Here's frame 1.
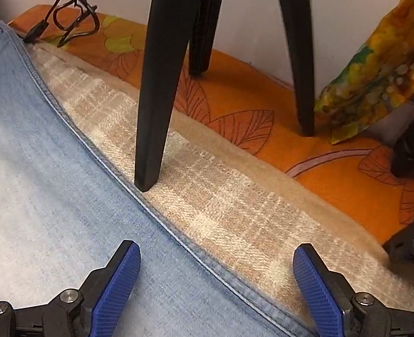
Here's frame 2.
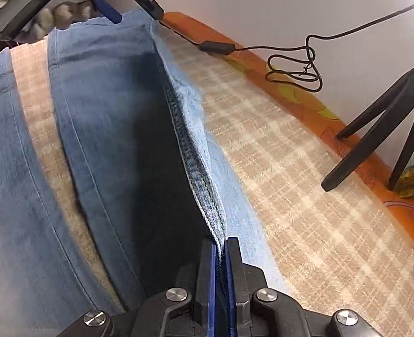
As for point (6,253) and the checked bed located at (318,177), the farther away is the checked bed located at (318,177).
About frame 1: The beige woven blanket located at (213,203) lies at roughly 5.8 in from the camera.
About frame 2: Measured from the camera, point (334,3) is 9.8 in away.
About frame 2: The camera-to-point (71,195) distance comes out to 7.7 in.
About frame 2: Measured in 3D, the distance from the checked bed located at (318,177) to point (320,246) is 3.2 in.
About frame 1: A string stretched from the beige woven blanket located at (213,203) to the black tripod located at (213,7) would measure 4.6 in.
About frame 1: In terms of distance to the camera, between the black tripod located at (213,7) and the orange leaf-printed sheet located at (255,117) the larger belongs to the orange leaf-printed sheet.
